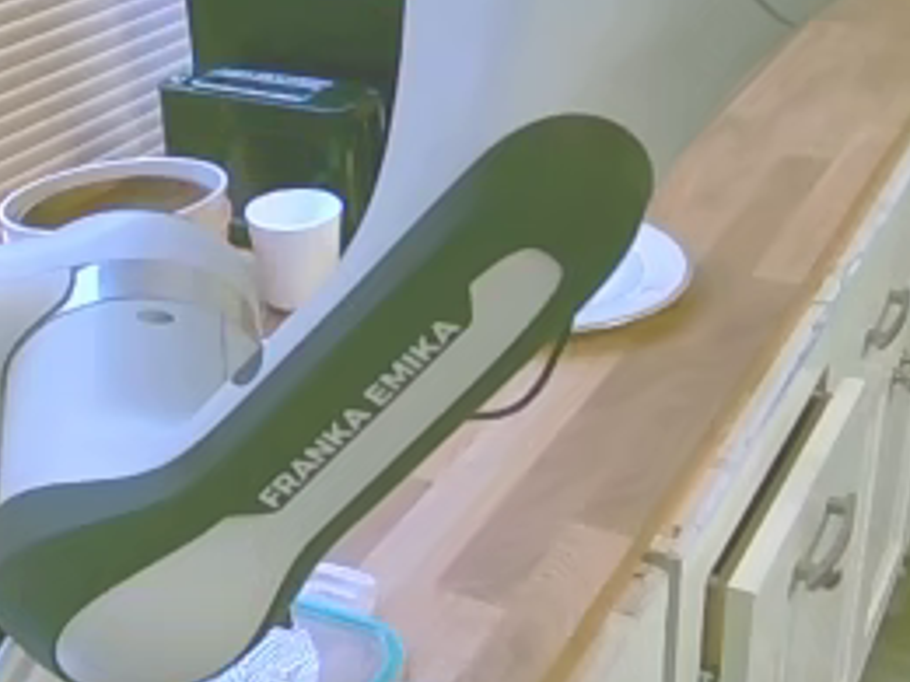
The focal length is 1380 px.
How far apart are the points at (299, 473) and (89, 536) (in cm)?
6.7
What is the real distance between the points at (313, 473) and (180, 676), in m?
0.09
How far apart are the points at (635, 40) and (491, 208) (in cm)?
6.0
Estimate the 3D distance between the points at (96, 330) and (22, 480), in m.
0.06
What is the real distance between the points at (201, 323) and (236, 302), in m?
0.03
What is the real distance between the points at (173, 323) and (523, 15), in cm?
17.3
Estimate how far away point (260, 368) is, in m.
0.41
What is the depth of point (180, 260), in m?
0.50
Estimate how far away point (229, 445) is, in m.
0.40
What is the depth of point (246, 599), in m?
0.43
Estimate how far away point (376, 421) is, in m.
0.40
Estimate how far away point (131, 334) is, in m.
0.47
